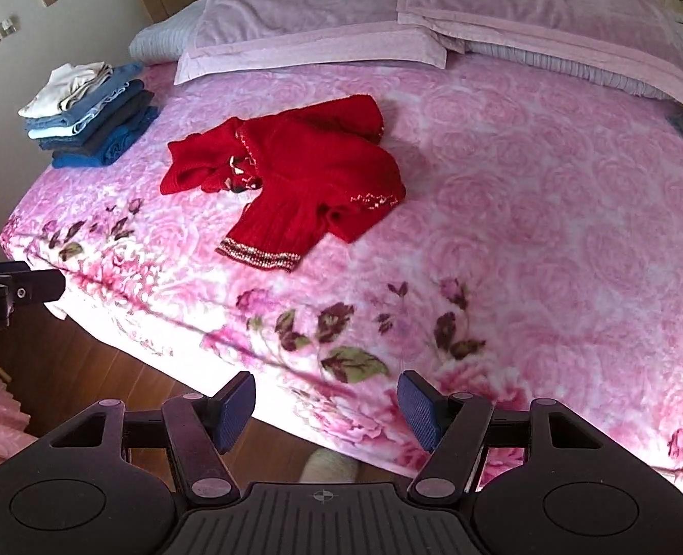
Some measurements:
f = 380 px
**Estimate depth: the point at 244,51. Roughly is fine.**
87 cm or so.

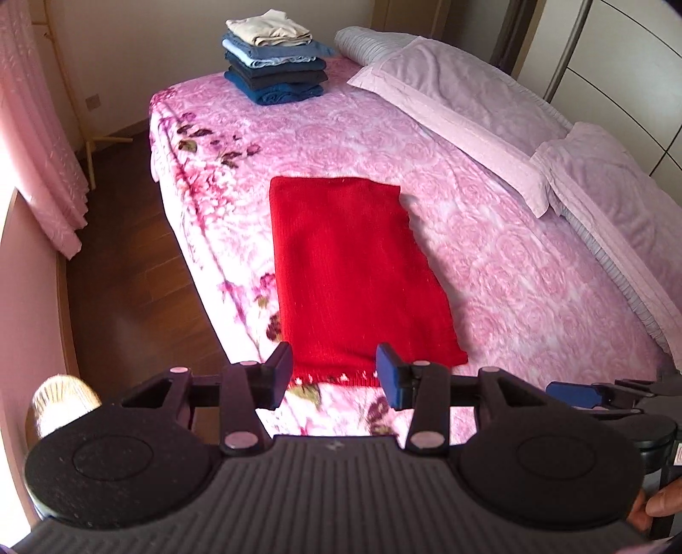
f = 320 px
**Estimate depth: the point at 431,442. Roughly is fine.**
6 cm or so.

